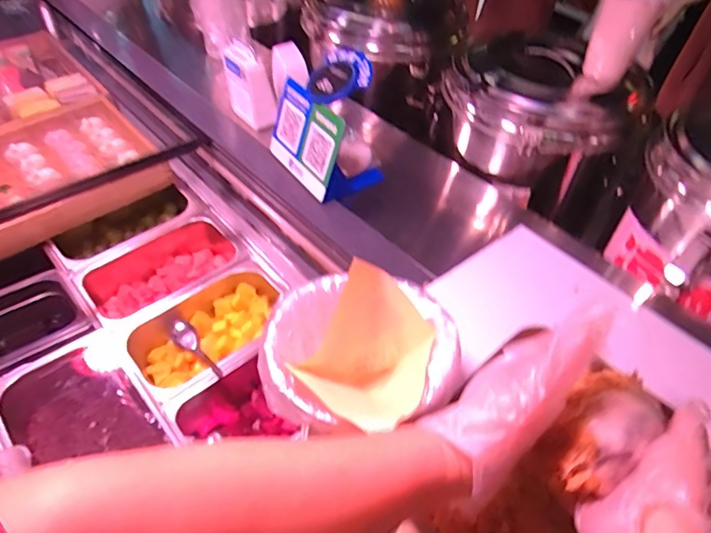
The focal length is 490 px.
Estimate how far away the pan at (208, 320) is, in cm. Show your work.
Opposite edges: (142, 373), (279, 294)
Actual span ≈ 25.9 cm
Span in pixels = √((279 − 142)² + (373 − 294)²) = 158 px
Distance from the camera = focal length × actual span / span in pixels = 490 × 25.9 / 158 = 80.3 cm
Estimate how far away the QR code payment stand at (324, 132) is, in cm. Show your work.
Opposite edges: (334, 52), (333, 199)
Actual span ≈ 22.1 cm
Span in pixels = √((334 − 333)² + (199 − 52)²) = 147 px
Distance from the camera = focal length × actual span / span in pixels = 490 × 22.1 / 147 = 73.7 cm
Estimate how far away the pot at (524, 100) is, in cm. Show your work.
Opposite edges: (442, 95), (626, 95)
Actual span ≈ 30.8 cm
Span in pixels = 626 − 442 = 184 px
Distance from the camera = focal length × actual span / span in pixels = 490 × 30.8 / 184 = 82.0 cm
